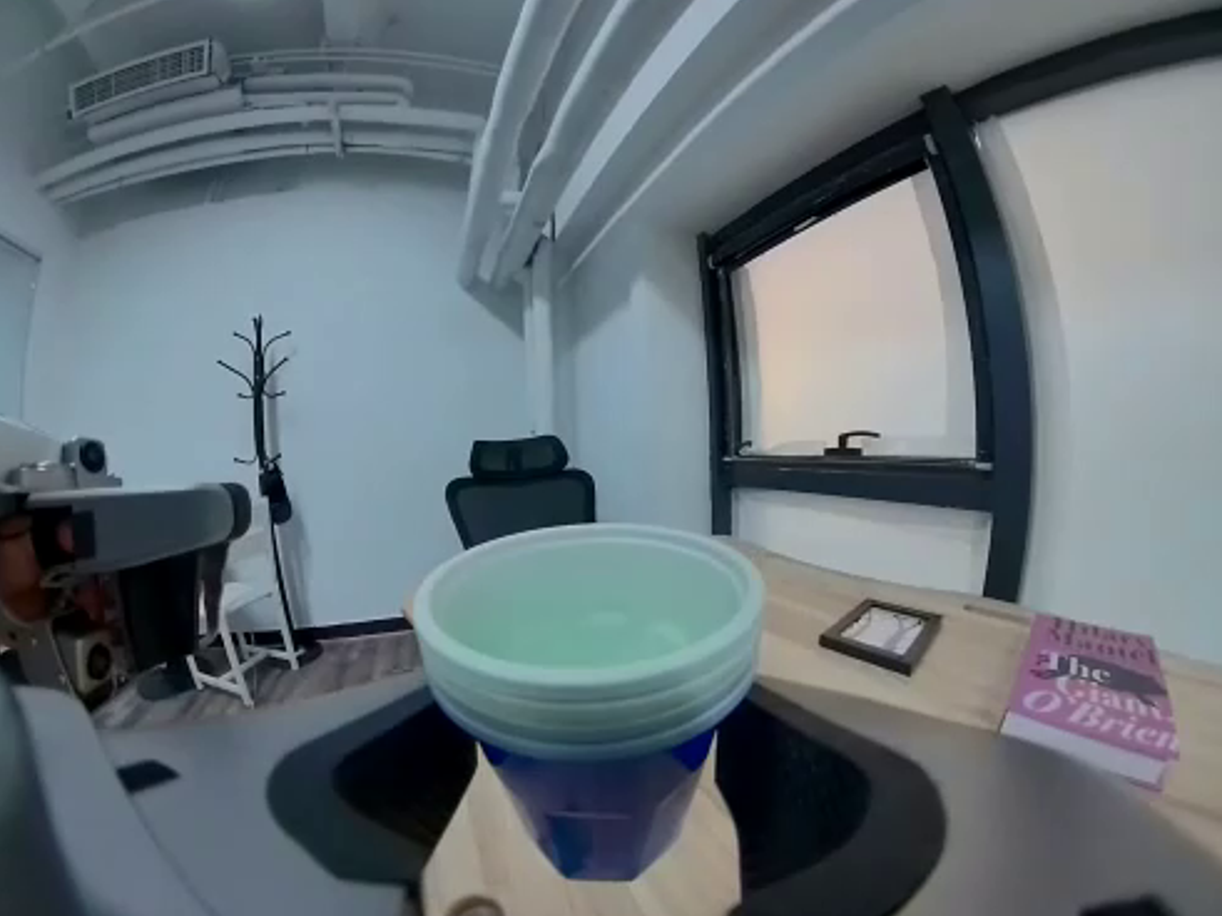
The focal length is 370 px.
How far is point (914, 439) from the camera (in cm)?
72.0
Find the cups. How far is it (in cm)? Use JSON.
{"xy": [586, 698], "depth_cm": 4.9}
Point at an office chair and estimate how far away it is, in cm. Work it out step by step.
Location: (521, 489)
Edge pixels: (446, 500), (584, 470)
Span in pixels = sqrt((584 - 446)^2 + (500 - 470)^2) = 141 px
Real span ≈ 47.9 cm
Distance from the camera = focal length * real span / span in pixels = 370 * 47.9 / 141 = 125.7 cm
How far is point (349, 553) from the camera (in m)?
1.833
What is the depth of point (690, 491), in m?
1.257
